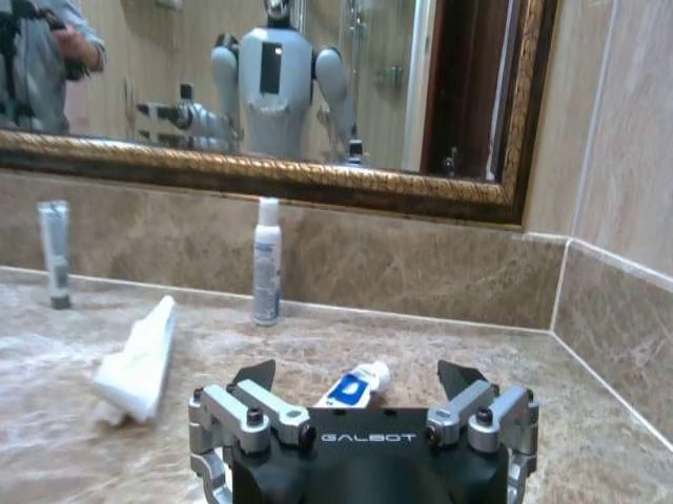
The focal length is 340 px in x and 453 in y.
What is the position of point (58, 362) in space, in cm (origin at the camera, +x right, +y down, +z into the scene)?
(-31.8, 8.9, 38.6)

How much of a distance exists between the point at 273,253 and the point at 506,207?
36.8cm

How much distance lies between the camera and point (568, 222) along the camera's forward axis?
560 mm

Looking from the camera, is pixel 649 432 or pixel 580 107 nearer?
pixel 649 432

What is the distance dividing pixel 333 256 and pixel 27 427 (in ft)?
1.30

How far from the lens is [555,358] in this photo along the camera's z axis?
504mm

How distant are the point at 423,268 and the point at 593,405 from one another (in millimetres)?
262

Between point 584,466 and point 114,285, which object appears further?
point 114,285

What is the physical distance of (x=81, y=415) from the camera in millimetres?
321

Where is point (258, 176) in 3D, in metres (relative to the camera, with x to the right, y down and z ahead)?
(-0.129, -0.097, 0.547)

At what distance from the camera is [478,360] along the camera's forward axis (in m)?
0.48

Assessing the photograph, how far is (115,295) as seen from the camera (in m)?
0.54

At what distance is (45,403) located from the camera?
1.087 ft

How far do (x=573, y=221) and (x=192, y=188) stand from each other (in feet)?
2.05

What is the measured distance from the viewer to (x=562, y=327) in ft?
1.82

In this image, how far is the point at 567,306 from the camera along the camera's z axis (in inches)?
21.52

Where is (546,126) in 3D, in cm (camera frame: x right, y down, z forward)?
(32.6, -15.6, 53.7)

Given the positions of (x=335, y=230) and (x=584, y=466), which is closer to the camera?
(x=584, y=466)

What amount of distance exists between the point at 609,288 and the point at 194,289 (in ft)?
2.07

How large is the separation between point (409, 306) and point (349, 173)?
0.20 m

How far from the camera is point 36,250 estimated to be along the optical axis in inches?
23.23
